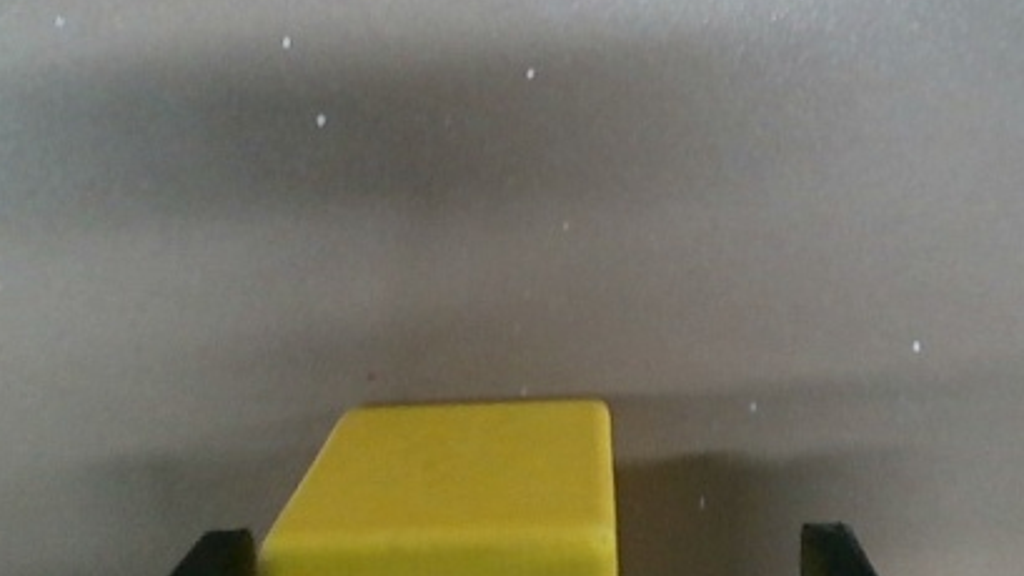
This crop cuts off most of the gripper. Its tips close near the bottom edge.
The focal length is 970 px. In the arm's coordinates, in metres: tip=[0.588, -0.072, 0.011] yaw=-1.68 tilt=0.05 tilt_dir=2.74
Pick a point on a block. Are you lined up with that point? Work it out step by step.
Block: pixel (441, 552)
Spot straight below the gripper: (530, 557)
Offset right in the picture: about -0.011 m
Offset up in the picture: about 0.016 m
Picture right, in the arm's axes = (cos(yaw), sin(yaw)) = (cos(-1.68), sin(-1.68)) = (-0.109, -0.994)
Picture up, in the arm's axes = (-sin(yaw), cos(yaw)) = (0.994, -0.109)
Move = offset right * picture right + offset up * picture up = -0.011 * (-0.109, -0.994) + 0.016 * (0.994, -0.109) = (0.017, 0.009) m
Goal = tip + move = (0.588, -0.072) + (0.017, 0.009) = (0.605, -0.063) m
Distance to move = sqrt(0.017^2 + 0.009^2) = 0.019 m
Lined up (within 0.02 m)? 0.019 < 0.02, so yes
